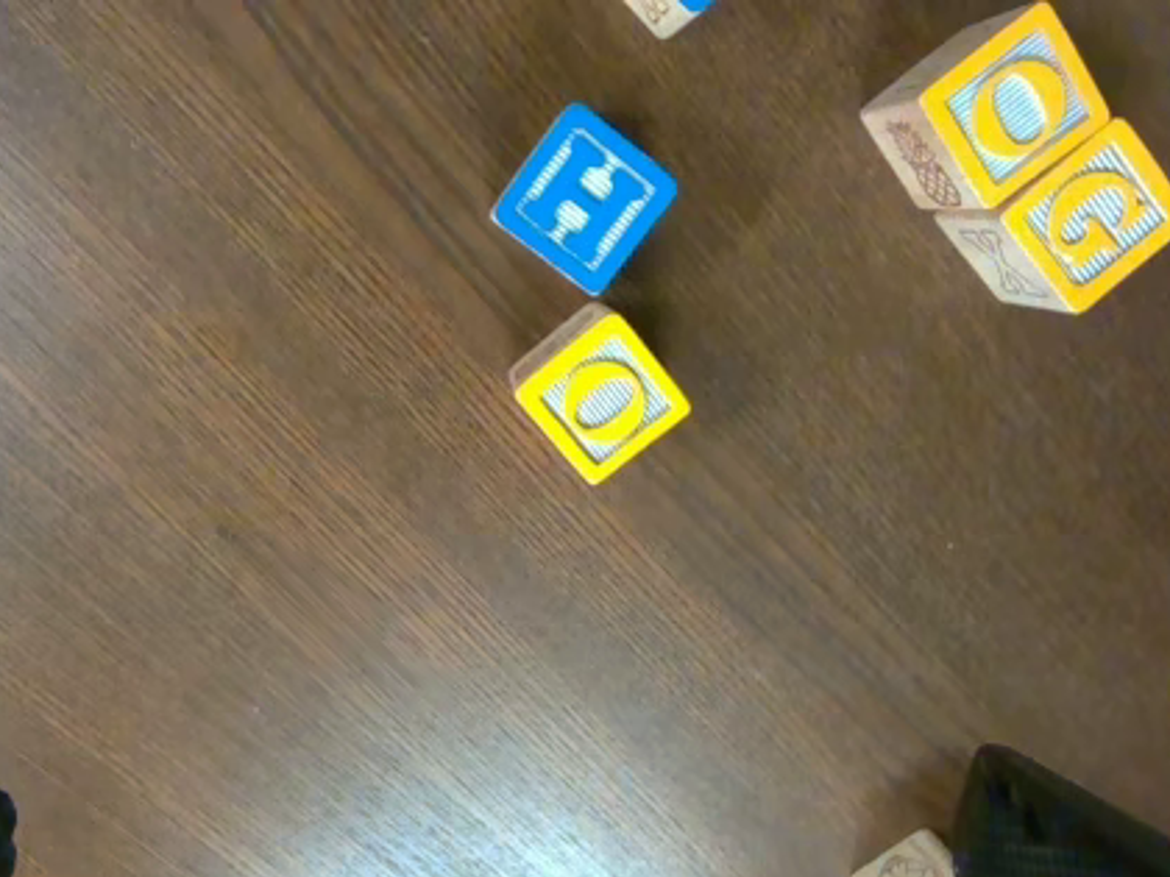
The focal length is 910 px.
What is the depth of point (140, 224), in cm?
23.0
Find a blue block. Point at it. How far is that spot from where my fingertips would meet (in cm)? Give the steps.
Where the fingertips would meet: pixel (447, 823), depth ≈ 9.5 cm
Blue block: pixel (586, 199), depth ≈ 19.6 cm
Ahead = object depth − fingertip depth = 19.6 − 9.5 = 10.1 cm
Right of the fingertips ≈ 2.9 cm
Down from the fingertips ≈ -10.0 cm
Total distance = √(ahead² + right² + down²) = √(10.1² + 2.9² + (-10.0)²) = 14.5 cm
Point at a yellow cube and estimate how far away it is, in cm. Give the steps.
Position in the image: (600, 393)
Edges: (550, 334), (641, 450)
Apparent size = √((641 − 550)² + (450 − 334)²) = 147 px
Real size ≈ 3.5 cm
Distance from the camera = focal length × real size ÷ apparent size = 910 × 3.5 ÷ 147 = 21.7 cm
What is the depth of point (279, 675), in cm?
26.7
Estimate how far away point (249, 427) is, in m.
0.245
